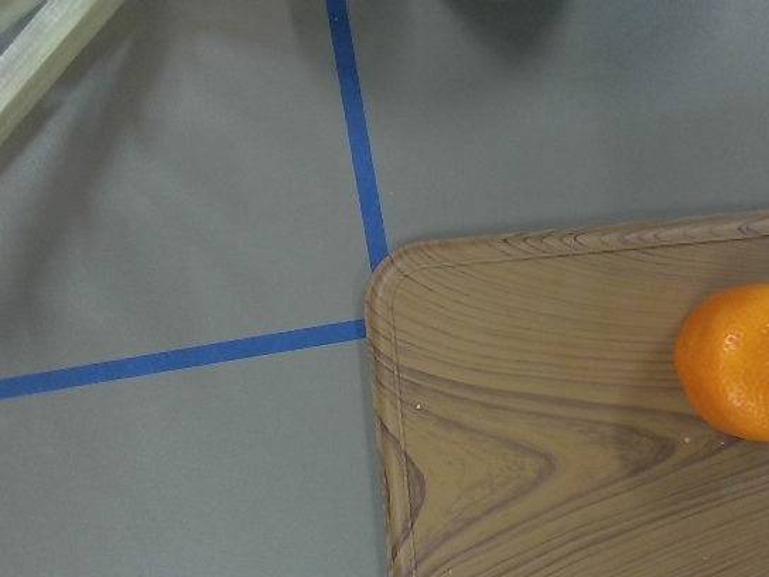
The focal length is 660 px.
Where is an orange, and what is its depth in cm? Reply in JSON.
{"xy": [768, 357], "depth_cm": 27.6}
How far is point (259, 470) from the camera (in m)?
0.339
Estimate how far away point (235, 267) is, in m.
0.339
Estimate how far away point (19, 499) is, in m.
0.340
